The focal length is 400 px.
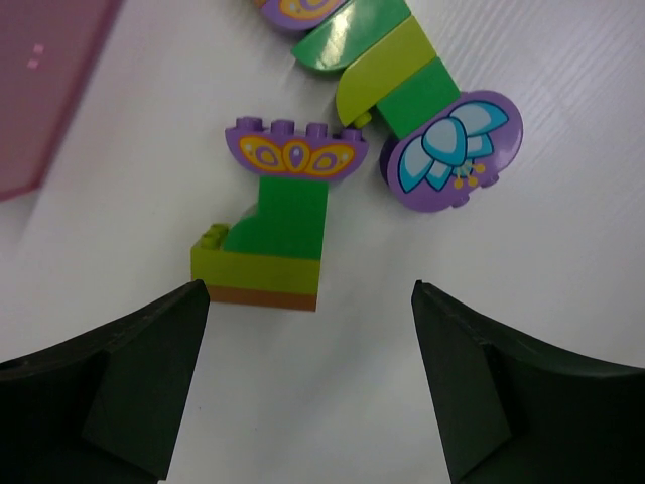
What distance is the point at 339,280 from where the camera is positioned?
0.23 m

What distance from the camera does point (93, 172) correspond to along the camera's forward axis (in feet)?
0.68

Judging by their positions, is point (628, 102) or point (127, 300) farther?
point (127, 300)

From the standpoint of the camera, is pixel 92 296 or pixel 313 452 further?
pixel 313 452

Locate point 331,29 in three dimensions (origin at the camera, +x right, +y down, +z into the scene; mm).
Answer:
(2, -86, 158)

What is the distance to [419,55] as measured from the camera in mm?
160

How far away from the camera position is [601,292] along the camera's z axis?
228 millimetres

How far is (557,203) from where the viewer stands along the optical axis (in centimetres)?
21.0

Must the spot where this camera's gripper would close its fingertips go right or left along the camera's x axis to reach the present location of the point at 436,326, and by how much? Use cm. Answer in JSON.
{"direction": "right", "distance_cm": 4.0}

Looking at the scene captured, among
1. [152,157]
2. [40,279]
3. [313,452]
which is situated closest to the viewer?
[152,157]

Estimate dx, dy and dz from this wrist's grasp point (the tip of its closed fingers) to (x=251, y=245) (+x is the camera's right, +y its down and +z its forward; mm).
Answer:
(-29, -17, 40)

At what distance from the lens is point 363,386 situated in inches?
9.95

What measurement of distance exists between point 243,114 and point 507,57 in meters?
0.13

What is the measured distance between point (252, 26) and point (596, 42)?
162 millimetres

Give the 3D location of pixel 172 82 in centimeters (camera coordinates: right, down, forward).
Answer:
(-7.5, -7.9, 19.3)

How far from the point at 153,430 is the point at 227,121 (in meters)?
0.15

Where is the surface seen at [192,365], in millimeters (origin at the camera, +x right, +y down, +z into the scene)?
(-47, 43, 138)

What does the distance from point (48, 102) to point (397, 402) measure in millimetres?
254

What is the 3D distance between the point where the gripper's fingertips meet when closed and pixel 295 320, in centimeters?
9.3

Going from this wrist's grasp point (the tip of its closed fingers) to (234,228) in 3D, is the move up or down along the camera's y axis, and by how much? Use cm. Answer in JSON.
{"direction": "up", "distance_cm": 2.5}

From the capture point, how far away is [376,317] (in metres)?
0.24

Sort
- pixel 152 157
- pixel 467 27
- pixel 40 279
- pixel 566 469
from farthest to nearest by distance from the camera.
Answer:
pixel 40 279 → pixel 152 157 → pixel 467 27 → pixel 566 469

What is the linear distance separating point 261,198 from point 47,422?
5.07 inches

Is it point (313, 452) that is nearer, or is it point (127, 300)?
point (127, 300)

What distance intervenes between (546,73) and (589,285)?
0.401ft

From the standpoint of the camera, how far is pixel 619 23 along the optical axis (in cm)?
18.1

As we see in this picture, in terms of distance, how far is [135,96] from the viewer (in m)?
0.20
